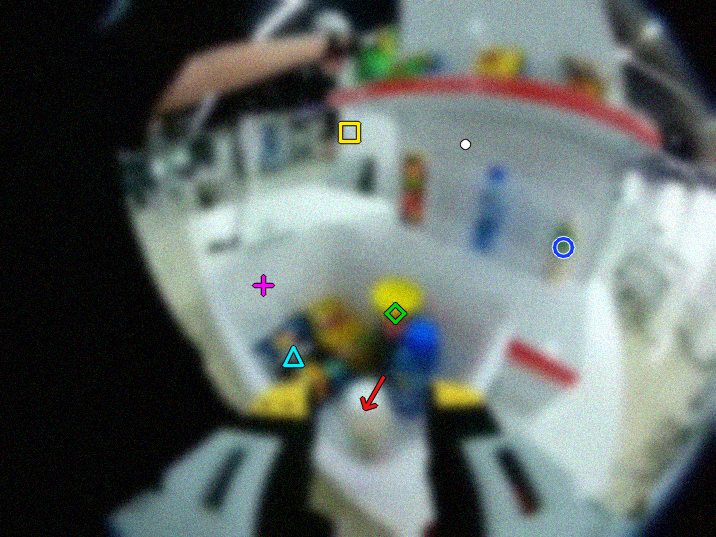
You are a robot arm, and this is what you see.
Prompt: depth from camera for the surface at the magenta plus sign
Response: roughly 427 mm

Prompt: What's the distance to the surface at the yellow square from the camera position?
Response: roughly 3115 mm

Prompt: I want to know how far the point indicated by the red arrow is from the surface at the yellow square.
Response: roughly 3646 mm

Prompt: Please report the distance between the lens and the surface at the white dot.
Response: roughly 567 mm

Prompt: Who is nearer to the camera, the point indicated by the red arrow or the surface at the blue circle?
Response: the point indicated by the red arrow

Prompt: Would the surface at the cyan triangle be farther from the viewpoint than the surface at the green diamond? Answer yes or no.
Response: yes

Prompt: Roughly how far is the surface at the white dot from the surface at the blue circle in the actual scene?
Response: roughly 386 mm

